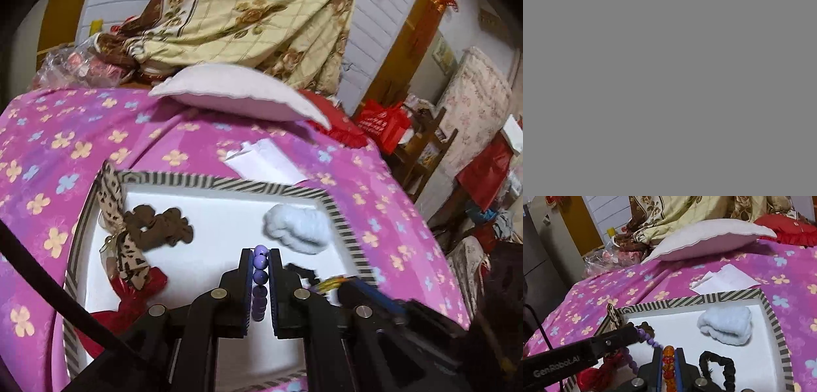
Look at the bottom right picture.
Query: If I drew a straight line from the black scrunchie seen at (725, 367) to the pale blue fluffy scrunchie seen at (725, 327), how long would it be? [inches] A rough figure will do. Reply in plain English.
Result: Straight-line distance, the black scrunchie seen at (725, 367) to the pale blue fluffy scrunchie seen at (725, 327): 2 inches.
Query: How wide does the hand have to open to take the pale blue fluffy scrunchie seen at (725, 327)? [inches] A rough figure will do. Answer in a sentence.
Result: The true width of the pale blue fluffy scrunchie seen at (725, 327) is 2 inches.
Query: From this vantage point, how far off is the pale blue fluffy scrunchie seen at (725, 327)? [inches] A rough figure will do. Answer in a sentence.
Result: The range from the camera to the pale blue fluffy scrunchie seen at (725, 327) is 8 inches.
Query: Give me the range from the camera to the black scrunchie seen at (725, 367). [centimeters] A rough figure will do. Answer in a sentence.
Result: Looking through the camera, the black scrunchie seen at (725, 367) is about 18 centimeters away.
